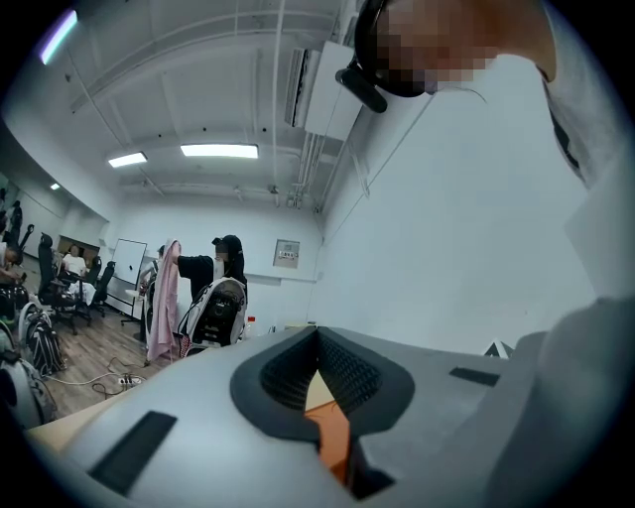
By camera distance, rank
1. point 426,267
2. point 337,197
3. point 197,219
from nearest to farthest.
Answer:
point 426,267, point 337,197, point 197,219

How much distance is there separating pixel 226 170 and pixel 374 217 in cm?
283.3

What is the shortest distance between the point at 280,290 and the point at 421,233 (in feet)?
7.933

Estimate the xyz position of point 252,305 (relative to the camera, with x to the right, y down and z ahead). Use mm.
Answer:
(-1138, 913, 2481)

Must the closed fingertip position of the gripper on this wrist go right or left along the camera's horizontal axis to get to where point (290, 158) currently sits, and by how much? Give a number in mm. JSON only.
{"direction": "left", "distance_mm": 437}

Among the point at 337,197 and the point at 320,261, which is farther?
the point at 320,261

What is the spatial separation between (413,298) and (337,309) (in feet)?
3.829

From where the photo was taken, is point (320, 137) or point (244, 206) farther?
point (244, 206)

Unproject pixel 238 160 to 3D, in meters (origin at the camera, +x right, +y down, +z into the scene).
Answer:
(-1.371, -1.663, 2.220)

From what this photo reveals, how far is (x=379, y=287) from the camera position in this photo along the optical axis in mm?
1006

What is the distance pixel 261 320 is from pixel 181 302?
1.629 meters

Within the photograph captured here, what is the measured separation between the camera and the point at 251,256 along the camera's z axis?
2.675 meters

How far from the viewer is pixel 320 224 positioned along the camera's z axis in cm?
313.1

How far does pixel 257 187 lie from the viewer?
2.617 meters

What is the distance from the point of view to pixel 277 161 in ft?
7.356

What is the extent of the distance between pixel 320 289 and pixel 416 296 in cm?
207.8

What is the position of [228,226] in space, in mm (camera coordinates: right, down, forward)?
(-1740, -546, 2707)

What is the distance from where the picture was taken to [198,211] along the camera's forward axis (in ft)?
8.614

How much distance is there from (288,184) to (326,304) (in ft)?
7.471

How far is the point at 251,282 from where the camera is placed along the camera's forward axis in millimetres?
2594

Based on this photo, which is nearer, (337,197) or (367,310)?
(367,310)

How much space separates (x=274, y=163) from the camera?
77.59 inches

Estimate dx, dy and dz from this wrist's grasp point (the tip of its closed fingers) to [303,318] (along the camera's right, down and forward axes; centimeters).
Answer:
(-24.3, 110.7, 243.1)

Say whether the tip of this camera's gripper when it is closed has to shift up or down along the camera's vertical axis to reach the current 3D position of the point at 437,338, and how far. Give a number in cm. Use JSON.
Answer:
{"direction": "down", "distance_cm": 31.6}

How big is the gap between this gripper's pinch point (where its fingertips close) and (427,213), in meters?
0.821

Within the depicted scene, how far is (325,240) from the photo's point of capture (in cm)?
277.3

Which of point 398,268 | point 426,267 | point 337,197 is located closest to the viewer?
point 426,267
